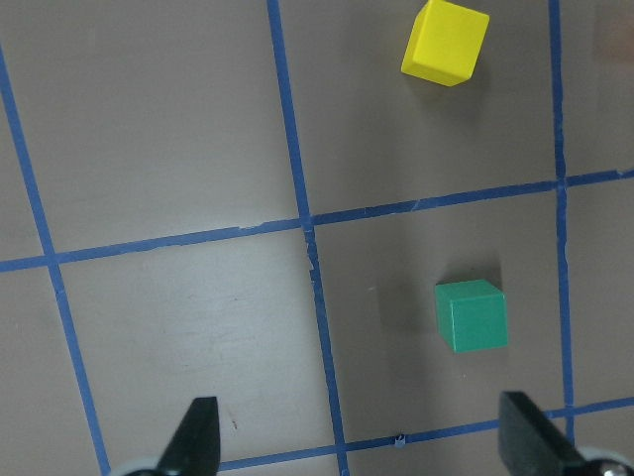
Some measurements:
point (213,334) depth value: 44.8 cm.
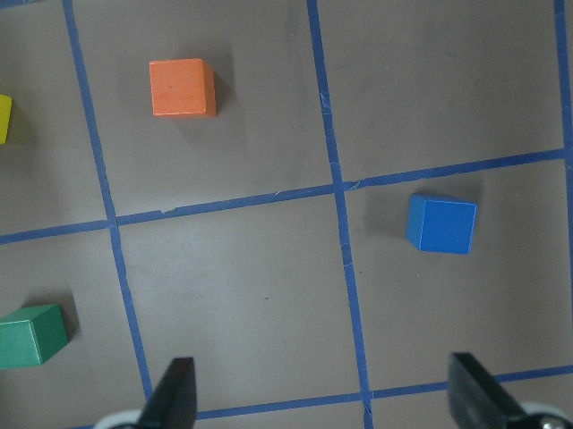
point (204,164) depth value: 43.6 cm.
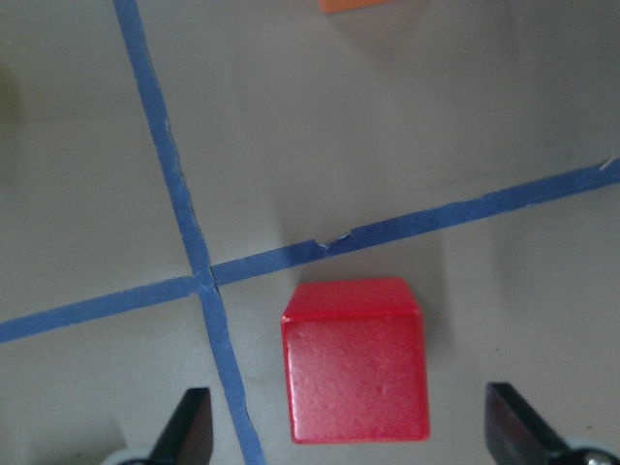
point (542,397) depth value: 20.1 cm.
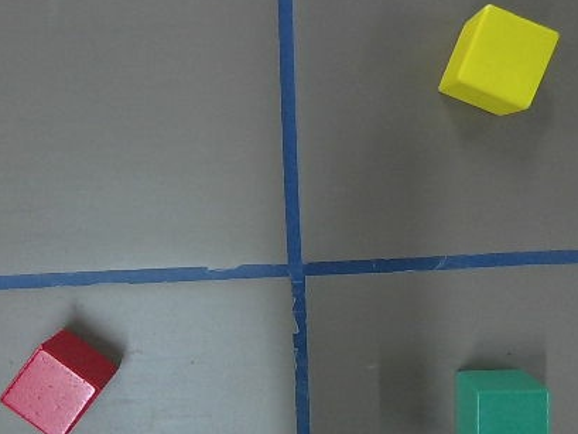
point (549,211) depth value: 47.2 cm.
